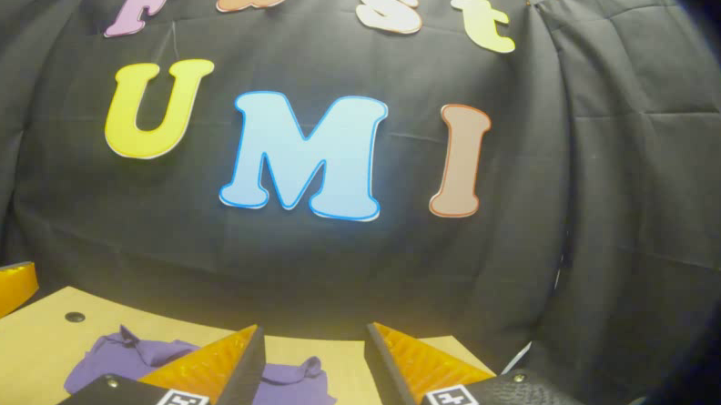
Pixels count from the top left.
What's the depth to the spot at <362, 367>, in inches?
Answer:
The spot at <362, 367> sits about 21.4in away.
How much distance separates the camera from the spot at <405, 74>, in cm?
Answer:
Looks like 65.7cm.
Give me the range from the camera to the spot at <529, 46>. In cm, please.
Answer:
Roughly 72.6cm.
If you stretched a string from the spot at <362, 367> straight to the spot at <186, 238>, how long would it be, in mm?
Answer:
Around 514mm, point to point.
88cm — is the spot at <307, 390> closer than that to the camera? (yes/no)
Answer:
yes
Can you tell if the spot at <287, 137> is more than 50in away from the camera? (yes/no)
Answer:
no
